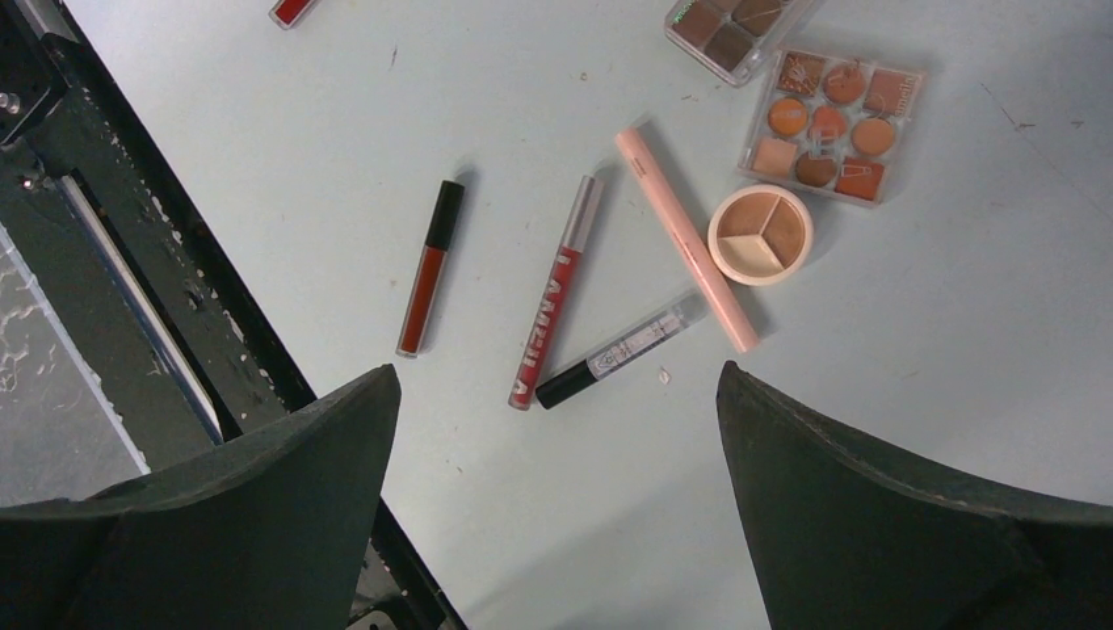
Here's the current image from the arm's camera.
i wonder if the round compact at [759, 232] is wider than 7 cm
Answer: nope
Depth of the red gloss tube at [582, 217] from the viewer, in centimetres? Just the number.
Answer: 30.3
